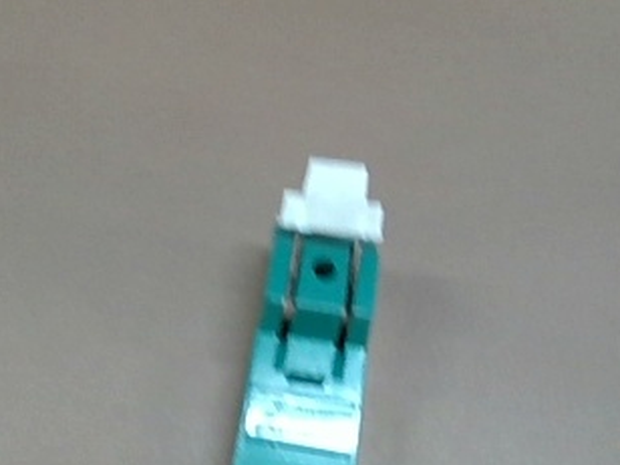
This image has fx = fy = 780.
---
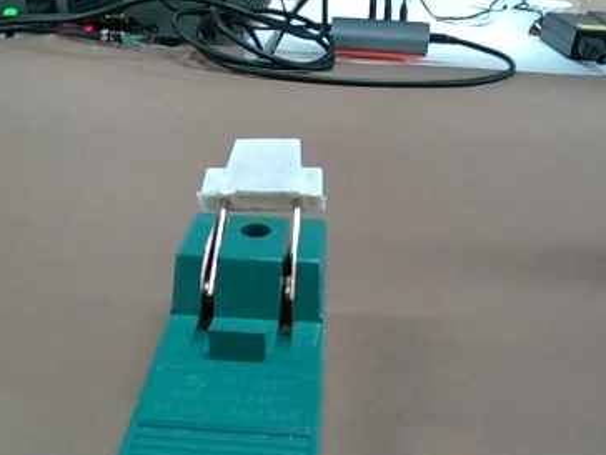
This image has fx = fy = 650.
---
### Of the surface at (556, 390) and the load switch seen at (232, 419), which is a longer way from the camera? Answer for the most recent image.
The surface at (556, 390)

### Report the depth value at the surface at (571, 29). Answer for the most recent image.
68.4cm

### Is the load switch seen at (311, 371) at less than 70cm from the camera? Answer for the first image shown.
Yep

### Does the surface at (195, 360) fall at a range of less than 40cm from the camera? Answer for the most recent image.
Yep

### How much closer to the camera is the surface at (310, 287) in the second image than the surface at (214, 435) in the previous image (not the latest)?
13.0cm

